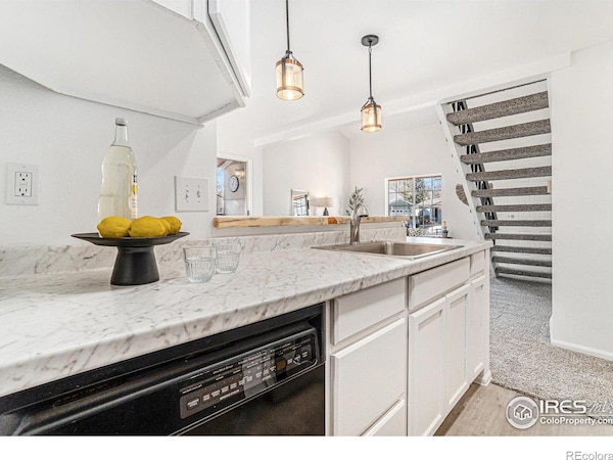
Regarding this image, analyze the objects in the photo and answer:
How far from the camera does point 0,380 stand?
13.2 inches

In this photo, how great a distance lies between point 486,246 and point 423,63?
215 cm

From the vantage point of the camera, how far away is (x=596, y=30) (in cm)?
219

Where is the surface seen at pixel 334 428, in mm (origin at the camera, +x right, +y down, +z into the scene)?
(72, 509, 765)

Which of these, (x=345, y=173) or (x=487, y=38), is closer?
(x=487, y=38)

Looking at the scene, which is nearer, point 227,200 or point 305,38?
point 305,38

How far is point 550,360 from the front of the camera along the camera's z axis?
219 cm

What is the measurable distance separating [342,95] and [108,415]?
4.13m

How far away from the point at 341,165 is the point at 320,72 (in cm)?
438

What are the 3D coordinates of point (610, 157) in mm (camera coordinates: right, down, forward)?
(2194, -521, 2170)

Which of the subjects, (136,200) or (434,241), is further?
(434,241)

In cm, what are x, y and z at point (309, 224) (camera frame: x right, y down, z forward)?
(1, -3, 164)

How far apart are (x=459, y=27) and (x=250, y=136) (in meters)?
3.95

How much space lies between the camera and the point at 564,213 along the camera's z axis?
2.38 meters

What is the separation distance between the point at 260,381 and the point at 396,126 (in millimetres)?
6838

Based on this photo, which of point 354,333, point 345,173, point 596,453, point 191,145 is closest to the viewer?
point 596,453

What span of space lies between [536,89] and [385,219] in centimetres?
385

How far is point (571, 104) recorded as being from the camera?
2.33m

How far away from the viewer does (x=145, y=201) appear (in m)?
1.06

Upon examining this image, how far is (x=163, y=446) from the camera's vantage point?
0.43m

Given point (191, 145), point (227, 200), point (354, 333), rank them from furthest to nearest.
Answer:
1. point (227, 200)
2. point (191, 145)
3. point (354, 333)

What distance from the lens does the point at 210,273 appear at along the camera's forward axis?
77cm

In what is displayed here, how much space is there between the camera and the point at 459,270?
4.71 ft
